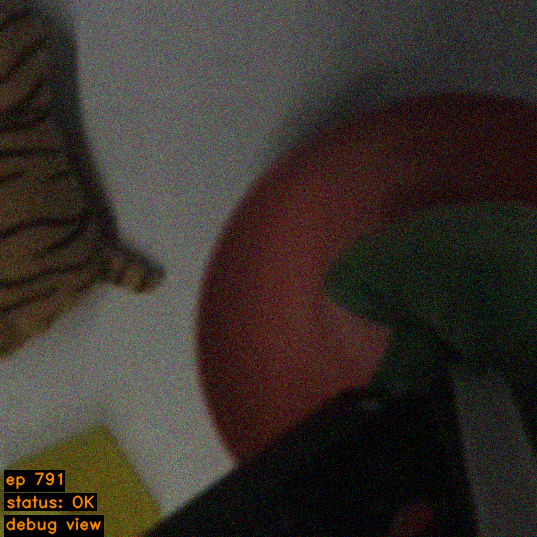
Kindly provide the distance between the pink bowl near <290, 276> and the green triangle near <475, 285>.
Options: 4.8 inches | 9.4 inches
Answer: 4.8 inches
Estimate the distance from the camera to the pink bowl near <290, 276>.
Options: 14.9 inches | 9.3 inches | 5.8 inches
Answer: 9.3 inches
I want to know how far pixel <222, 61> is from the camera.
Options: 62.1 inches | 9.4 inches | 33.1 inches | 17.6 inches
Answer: 9.4 inches
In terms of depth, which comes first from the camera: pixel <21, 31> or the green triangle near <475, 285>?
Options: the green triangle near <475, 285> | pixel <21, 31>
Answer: the green triangle near <475, 285>
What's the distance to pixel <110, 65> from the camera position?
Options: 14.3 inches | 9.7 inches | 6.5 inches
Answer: 9.7 inches
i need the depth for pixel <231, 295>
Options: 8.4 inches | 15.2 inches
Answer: 8.4 inches
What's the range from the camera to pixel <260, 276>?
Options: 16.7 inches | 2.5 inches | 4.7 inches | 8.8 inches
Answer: 8.8 inches
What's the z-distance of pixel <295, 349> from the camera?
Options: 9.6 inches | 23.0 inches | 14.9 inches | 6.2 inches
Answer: 9.6 inches
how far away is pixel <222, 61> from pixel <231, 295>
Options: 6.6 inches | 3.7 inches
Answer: 3.7 inches
